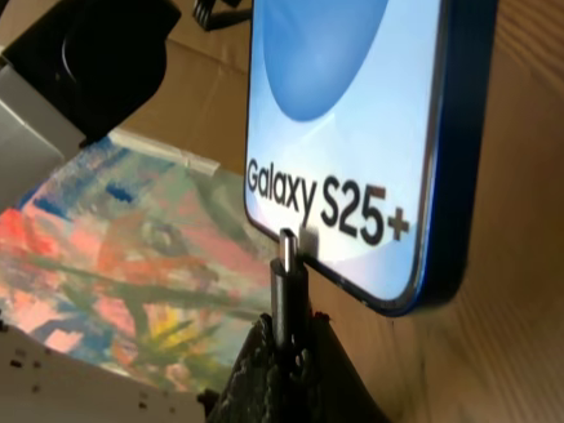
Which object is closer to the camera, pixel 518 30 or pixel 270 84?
pixel 270 84

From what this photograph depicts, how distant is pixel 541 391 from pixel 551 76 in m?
0.25

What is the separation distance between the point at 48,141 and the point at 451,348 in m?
0.34

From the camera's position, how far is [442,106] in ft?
0.17

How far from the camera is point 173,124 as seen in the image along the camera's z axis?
781 millimetres

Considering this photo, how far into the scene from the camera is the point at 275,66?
0.329ft

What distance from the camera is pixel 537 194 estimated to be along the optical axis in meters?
0.33

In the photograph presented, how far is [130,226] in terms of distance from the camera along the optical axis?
954 millimetres

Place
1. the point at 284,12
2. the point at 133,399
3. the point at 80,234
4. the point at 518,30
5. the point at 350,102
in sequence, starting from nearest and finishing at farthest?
the point at 350,102 → the point at 284,12 → the point at 133,399 → the point at 518,30 → the point at 80,234

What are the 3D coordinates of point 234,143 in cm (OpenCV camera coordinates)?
(-9.4, -13.5, 82.8)

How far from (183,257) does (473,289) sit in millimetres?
797

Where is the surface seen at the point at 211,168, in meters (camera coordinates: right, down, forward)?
(-0.147, -0.090, 0.866)

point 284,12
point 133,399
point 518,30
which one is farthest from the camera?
point 518,30

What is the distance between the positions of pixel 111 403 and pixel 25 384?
0.07m

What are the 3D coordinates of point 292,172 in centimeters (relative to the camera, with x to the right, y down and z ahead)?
(0.2, -0.9, 9.0)

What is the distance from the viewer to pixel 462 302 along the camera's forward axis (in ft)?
1.19

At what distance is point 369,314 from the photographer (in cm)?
46.8

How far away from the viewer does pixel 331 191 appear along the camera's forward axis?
76 millimetres

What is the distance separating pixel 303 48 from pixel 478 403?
0.33 m

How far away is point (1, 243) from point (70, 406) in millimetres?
789

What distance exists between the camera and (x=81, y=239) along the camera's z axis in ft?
3.17

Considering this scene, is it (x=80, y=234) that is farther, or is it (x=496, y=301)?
(x=80, y=234)

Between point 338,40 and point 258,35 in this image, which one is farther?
point 258,35
